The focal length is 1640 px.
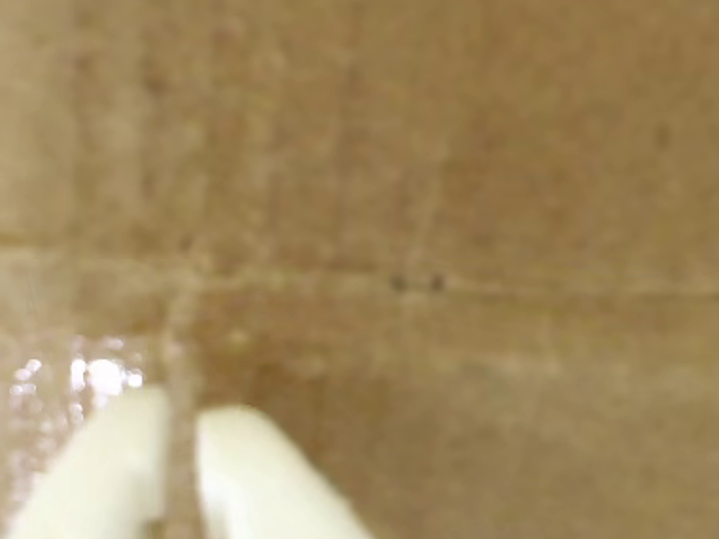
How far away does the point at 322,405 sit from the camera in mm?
108

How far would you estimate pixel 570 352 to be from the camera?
109mm

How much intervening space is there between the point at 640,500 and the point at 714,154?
0.03 metres

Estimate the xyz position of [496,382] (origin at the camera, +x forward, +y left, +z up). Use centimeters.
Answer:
(10.9, -0.9, -0.8)

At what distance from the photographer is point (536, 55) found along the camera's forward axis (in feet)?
0.34

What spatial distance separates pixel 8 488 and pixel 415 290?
3.0 centimetres

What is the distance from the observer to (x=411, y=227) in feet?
0.34

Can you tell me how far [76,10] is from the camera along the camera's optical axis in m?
0.10

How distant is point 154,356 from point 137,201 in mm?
10

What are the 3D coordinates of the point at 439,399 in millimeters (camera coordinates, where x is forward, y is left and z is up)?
(109, -5, -9)

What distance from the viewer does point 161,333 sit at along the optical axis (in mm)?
105

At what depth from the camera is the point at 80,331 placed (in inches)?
4.11

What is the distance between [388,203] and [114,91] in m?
0.02

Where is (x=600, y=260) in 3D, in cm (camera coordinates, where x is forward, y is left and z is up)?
(10.7, -1.6, 0.1)

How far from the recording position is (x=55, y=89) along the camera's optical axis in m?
0.10

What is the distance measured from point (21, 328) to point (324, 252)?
2.0 centimetres

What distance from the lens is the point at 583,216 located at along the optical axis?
10.6 cm
